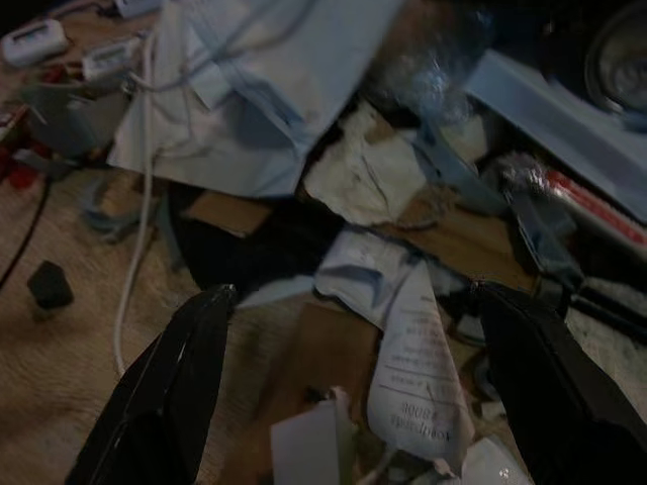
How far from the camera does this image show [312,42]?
16.5 centimetres

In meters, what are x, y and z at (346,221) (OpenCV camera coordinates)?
(0.011, -0.008, 0.202)

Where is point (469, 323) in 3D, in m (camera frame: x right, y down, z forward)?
(0.064, 0.038, 0.181)

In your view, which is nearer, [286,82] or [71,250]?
[286,82]

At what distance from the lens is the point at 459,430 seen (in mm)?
146

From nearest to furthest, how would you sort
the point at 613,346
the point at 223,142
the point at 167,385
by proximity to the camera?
the point at 167,385
the point at 613,346
the point at 223,142

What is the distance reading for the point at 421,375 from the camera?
0.162 m

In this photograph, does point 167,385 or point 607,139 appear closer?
point 167,385

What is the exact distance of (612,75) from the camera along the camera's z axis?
164 mm

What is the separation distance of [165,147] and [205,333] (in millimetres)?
183

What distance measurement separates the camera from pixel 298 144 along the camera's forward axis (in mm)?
176

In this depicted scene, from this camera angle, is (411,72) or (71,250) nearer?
(411,72)

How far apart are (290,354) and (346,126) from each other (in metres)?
0.115

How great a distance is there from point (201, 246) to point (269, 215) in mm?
41

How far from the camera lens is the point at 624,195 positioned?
171 millimetres

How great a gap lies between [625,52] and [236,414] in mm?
223

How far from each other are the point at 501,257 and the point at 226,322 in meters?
0.134

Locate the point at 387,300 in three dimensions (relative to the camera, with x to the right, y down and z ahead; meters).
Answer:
(0.029, 0.029, 0.188)

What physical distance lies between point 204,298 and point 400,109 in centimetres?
15.2

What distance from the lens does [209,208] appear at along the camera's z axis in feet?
0.715

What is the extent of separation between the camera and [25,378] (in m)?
0.221

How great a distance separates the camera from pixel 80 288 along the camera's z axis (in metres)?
0.253

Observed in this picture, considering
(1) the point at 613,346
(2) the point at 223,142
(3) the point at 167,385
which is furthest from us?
(2) the point at 223,142
